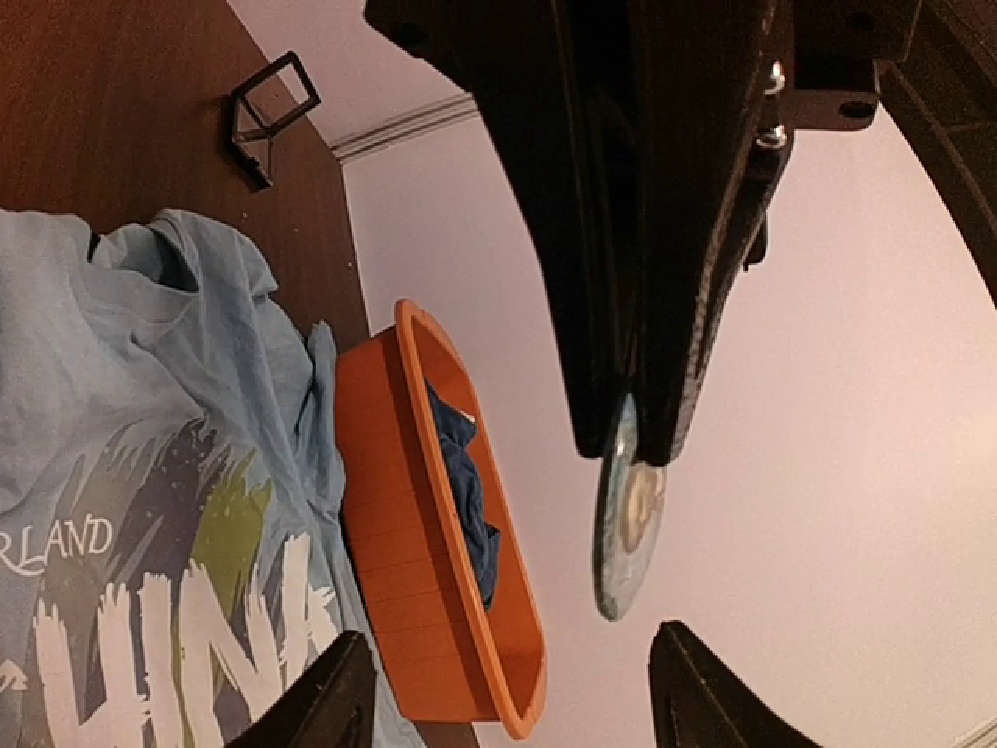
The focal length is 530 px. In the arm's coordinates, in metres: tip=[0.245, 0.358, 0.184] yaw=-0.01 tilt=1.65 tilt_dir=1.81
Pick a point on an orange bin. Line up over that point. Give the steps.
Orange bin: at (461, 661)
Where the gripper would land: (32, 703)
Error right in the image ≈ 0.173 m
Error up in the image ≈ 0.231 m
Image right, in the arm's axes = (cos(yaw), sin(yaw)) = (cos(-0.01), sin(-0.01)) = (1.000, -0.010)
Image up, in the arm's axes = (-sin(yaw), cos(yaw)) = (0.010, 1.000)
Move = error right · image right + error up · image up = 0.173 · (1.000, -0.010) + 0.231 · (0.010, 1.000) = (0.175, 0.229) m
Goal = tip + move = (0.245, 0.358) + (0.175, 0.229) = (0.420, 0.587) m
Distance to move = √(0.175² + 0.229²) = 0.288 m
Lined up before the move (within 0.02 m)? 0.288 ≥ 0.02, so no
